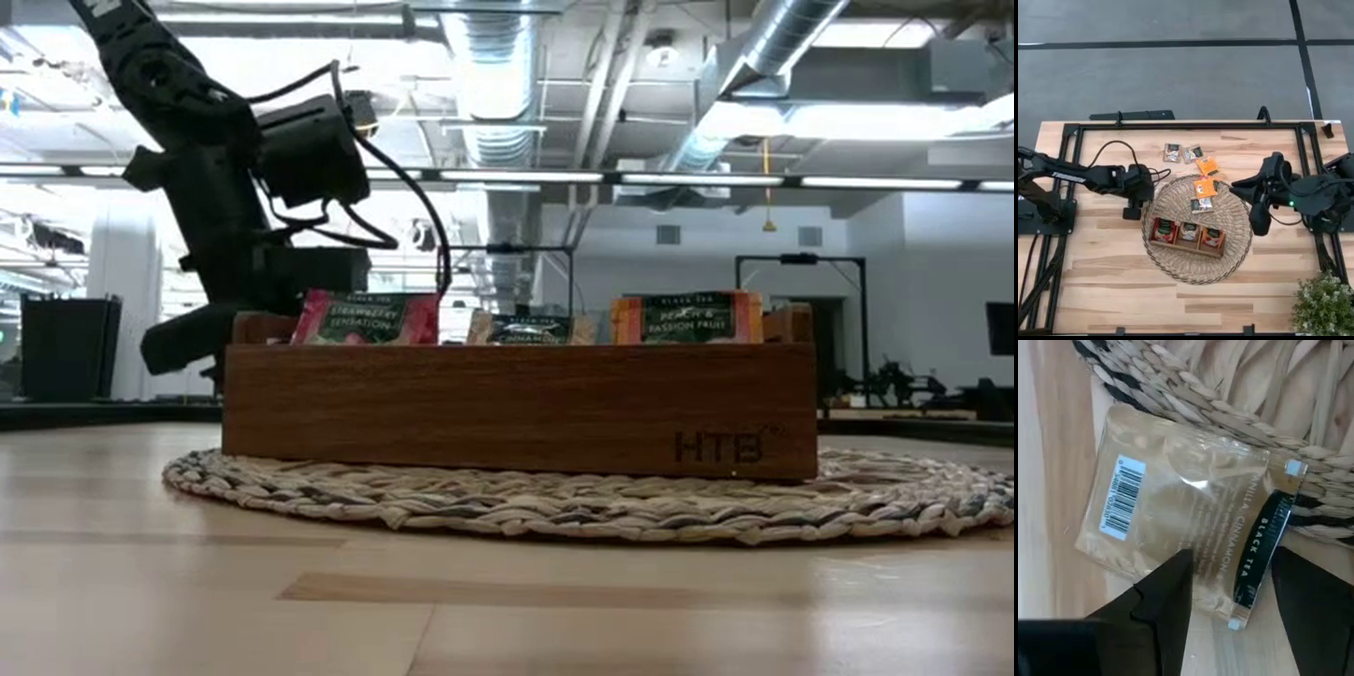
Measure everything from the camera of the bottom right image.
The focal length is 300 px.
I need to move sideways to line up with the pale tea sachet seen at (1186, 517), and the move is 0.7 inches to the left.
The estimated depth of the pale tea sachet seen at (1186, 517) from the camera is 4.3 inches.
